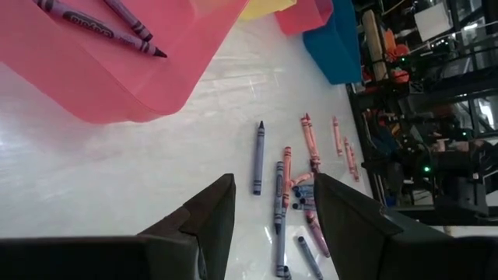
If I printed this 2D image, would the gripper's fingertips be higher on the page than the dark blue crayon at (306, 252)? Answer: Yes.
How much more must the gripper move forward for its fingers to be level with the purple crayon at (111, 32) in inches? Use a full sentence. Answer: The gripper's remaining advance to be level with the purple crayon at (111, 32) is 3.4 inches.
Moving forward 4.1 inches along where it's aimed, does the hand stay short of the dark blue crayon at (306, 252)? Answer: yes
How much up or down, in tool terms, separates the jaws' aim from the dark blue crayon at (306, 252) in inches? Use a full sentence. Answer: On the wrist cam picture, the dark blue crayon at (306, 252) is away from where the fingers aim, vertically, by 8.4 inches down.
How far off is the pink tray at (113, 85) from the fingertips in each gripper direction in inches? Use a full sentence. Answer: The arm brings its fingertips to the pink tray at (113, 85) by translating the gripper 2.8 inches left, 1.6 inches up and 0.5 inches forward.
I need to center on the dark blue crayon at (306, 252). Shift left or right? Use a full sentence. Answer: To grasp the dark blue crayon at (306, 252), the jaws have to slide right.
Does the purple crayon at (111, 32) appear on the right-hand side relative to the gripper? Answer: no
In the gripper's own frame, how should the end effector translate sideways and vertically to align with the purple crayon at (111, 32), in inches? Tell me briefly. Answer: Shift 4.1 inches left and 2.7 inches up.
